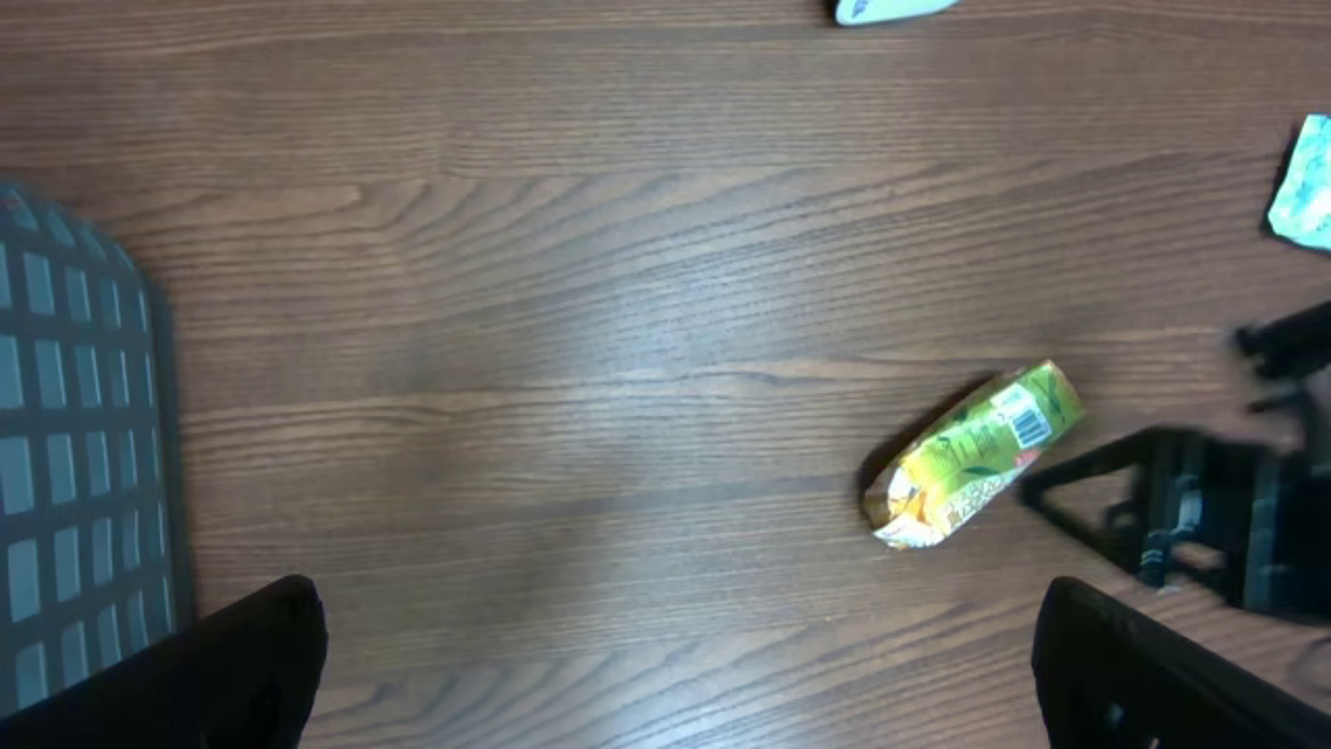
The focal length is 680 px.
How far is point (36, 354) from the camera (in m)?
0.243
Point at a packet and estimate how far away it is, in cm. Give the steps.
Location: (978, 448)
Edges: (876, 535), (1064, 374)
Apparent size = √((1064 − 876)² + (535 − 374)²) = 248 px
Actual size ≈ 15.1 cm
Depth = focal length × actual size / apparent size = 680 × 15.1 / 248 = 41.4 cm
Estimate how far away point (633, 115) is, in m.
0.410
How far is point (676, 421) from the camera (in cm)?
40.8
